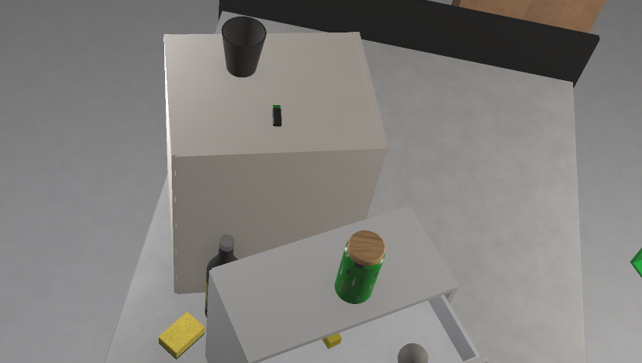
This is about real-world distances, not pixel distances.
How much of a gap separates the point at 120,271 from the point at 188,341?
1.23m

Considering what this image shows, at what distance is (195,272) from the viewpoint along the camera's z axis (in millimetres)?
1867

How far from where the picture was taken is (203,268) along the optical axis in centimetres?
185.9

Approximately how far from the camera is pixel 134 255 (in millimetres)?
3031

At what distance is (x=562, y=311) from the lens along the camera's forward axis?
2039 millimetres

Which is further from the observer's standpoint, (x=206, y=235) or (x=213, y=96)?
(x=206, y=235)

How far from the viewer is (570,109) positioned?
2.45 metres

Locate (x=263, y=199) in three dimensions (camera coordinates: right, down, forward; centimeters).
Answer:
(-11.4, 3.5, 167.6)

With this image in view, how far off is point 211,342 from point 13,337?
1331 mm

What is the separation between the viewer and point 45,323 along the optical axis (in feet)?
9.30

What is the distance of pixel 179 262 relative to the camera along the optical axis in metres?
1.82

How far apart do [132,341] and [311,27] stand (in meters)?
1.11

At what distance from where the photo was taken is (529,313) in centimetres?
202.4

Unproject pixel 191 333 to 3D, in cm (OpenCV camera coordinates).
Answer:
(-28.4, 33.2, 184.4)

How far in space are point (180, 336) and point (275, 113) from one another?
0.56 meters

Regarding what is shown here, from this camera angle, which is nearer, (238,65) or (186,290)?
(238,65)

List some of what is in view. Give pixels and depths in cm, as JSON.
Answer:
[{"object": "plug", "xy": [276, 116], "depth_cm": 160.2}, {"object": "sponge", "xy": [181, 335], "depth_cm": 183.8}]

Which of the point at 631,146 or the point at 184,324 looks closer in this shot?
the point at 184,324
